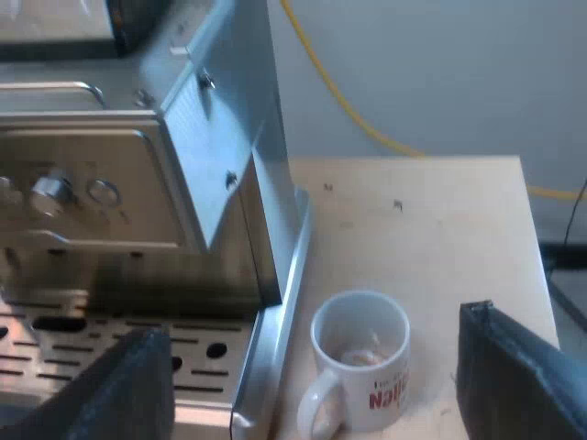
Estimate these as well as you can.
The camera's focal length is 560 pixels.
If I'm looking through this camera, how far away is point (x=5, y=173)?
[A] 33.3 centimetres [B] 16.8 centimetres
[A]
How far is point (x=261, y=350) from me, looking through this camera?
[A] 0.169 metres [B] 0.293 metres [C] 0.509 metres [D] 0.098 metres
[C]
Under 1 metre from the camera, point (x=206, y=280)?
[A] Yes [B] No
[A]
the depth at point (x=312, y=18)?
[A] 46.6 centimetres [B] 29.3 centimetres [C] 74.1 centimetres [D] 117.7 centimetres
[D]
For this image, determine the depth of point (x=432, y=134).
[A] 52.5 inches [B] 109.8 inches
[A]
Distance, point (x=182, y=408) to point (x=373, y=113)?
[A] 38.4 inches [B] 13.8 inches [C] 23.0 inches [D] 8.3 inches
[A]
